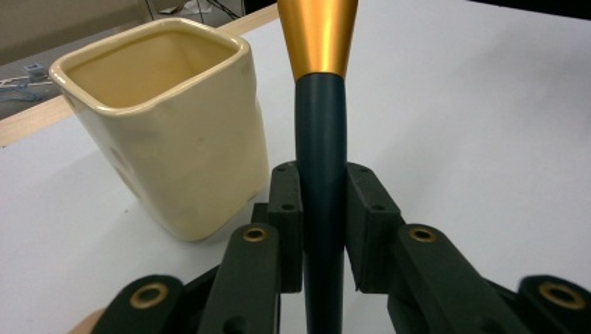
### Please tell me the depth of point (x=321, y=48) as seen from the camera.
I'd say 82 mm.

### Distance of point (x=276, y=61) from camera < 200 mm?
no

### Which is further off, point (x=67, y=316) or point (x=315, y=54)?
point (x=67, y=316)

